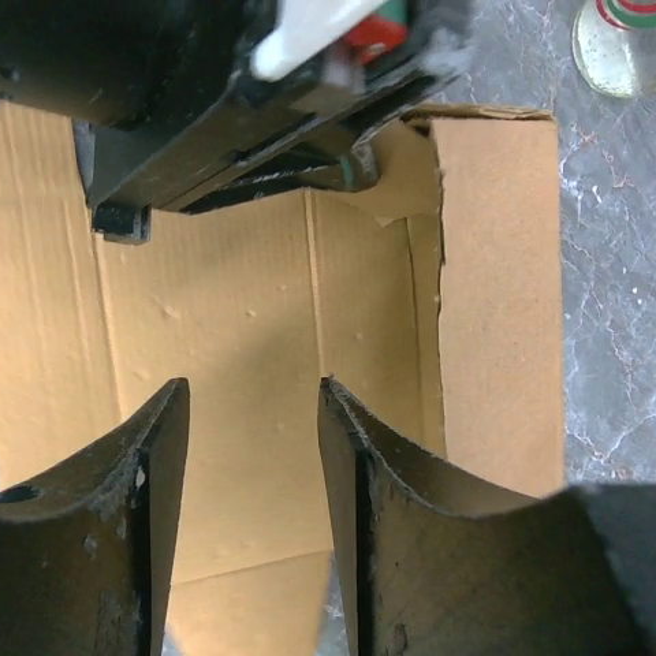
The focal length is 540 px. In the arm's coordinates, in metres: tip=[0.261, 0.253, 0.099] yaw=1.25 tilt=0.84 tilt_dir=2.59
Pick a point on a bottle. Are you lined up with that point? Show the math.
Bottle: at (634, 47)
Where the gripper would land, going straight down: (204, 357)
Gap right in the picture ≈ 0.182 m
Gap up in the picture ≈ 0.132 m
Picture right, in the arm's axes = (cos(yaw), sin(yaw)) = (cos(1.25), sin(1.25)) = (0.315, 0.949)
Picture up, in the arm's axes = (-sin(yaw), cos(yaw)) = (-0.949, 0.315)
Move = gap right * picture right + gap up * picture up = 0.182 * (0.315, 0.949) + 0.132 * (-0.949, 0.315) = (-0.068, 0.214) m
New position = tip + move = (0.261, 0.253) + (-0.068, 0.214) = (0.193, 0.467) m
Distance to move = sqrt((-0.068)^2 + 0.214^2) = 0.225 m
Lined up (within 0.02 m)? 0.225 >= 0.02, so no
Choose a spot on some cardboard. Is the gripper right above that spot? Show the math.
Cardboard: at (446, 365)
Where the gripper would land, going straight down: (204, 357)
Gap right in the picture ≈ 0.055 m
Gap up in the picture ≈ 0.007 m
Picture right, in the arm's axes = (cos(yaw), sin(yaw)) = (cos(1.25), sin(1.25)) = (0.315, 0.949)
Picture up, in the arm's axes = (-sin(yaw), cos(yaw)) = (-0.949, 0.315)
Move = gap right * picture right + gap up * picture up = 0.055 * (0.315, 0.949) + 0.007 * (-0.949, 0.315) = (0.011, 0.054) m
New position = tip + move = (0.261, 0.253) + (0.011, 0.054) = (0.272, 0.307) m
Distance to move = sqrt(0.011^2 + 0.054^2) = 0.055 m
Lined up (within 0.02 m)? 0.055 >= 0.02, so no
